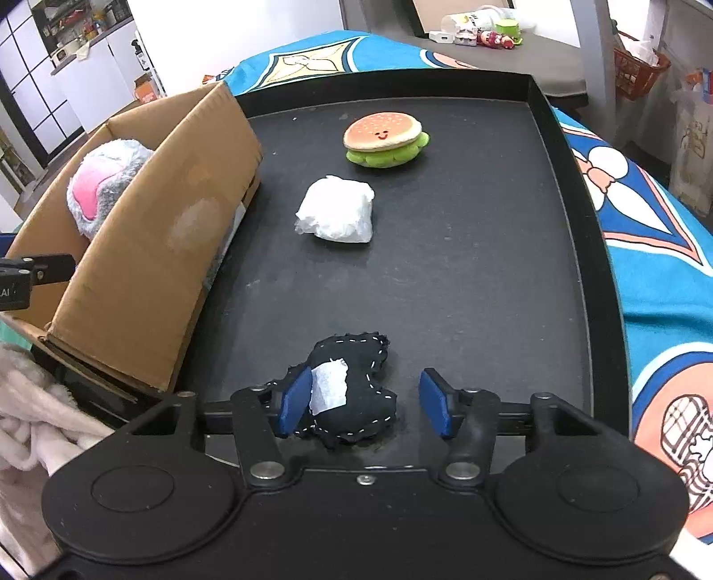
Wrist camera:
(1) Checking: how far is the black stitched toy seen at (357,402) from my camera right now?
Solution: 0.12 metres
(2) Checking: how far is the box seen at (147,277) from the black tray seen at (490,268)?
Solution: 0.19 metres
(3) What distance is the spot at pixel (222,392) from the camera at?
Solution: 0.17 metres
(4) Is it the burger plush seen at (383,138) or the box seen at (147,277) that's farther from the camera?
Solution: the burger plush
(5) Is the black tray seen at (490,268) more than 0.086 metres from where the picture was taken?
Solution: yes
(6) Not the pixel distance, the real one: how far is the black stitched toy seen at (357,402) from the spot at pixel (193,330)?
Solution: 0.13 metres
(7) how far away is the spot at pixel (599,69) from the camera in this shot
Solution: 0.29 metres
